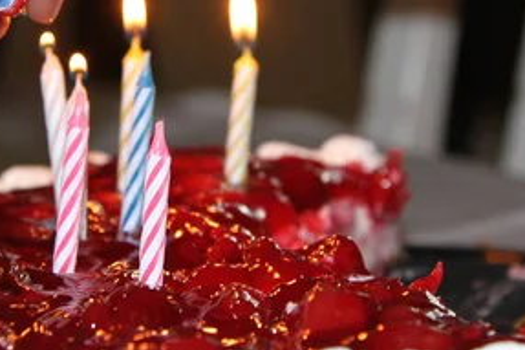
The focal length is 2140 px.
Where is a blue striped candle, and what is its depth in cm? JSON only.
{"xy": [138, 153], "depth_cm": 61.3}
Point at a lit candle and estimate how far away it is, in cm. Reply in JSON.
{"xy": [74, 178], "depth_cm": 57.1}
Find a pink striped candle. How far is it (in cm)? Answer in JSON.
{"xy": [53, 109], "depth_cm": 60.2}
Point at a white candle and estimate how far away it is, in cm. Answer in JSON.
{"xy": [130, 72], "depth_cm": 63.5}
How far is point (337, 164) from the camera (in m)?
0.712
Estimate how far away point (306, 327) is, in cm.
52.4
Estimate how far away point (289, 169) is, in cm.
68.8
